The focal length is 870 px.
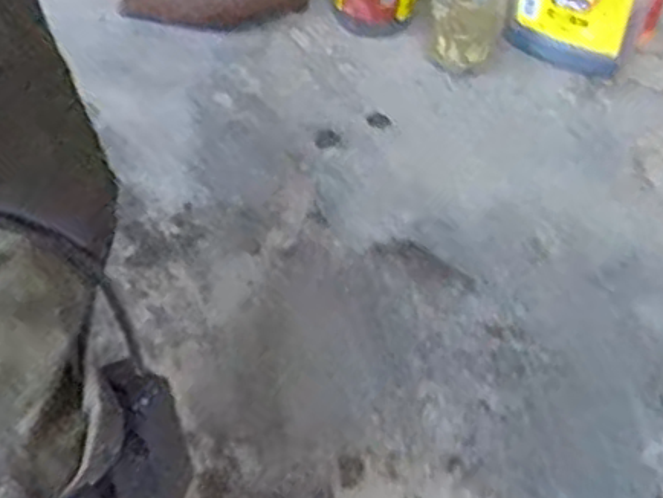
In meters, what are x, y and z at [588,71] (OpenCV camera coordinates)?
(0.313, -0.216, 1.027)

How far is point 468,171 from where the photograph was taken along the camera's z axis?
94.1cm

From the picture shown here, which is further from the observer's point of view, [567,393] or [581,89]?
[581,89]

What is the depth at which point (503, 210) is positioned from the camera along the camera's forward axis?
0.910 meters

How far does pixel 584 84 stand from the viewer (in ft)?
3.351

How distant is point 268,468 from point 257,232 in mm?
249

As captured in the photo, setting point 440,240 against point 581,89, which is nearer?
point 440,240

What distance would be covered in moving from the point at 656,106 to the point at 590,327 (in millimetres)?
335

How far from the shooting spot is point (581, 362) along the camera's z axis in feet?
2.652

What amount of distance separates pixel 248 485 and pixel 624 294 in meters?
0.410

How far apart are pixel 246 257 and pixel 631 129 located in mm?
461

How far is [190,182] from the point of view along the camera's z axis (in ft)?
3.032

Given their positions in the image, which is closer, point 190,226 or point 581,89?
point 190,226

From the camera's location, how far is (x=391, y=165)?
3.104 ft

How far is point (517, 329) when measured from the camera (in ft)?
2.709

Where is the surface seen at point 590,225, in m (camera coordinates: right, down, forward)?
(0.275, -0.025, 0.909)

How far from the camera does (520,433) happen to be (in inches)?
30.07

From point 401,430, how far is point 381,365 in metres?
0.063

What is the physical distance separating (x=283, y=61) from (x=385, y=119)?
0.166 m

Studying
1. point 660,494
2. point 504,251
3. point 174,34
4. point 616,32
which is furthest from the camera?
point 174,34

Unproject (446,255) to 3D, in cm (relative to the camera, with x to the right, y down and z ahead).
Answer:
(11.7, 0.6, 87.6)

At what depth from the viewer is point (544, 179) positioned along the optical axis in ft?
3.075

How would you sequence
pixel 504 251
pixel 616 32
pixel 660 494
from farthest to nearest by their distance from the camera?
1. pixel 616 32
2. pixel 504 251
3. pixel 660 494
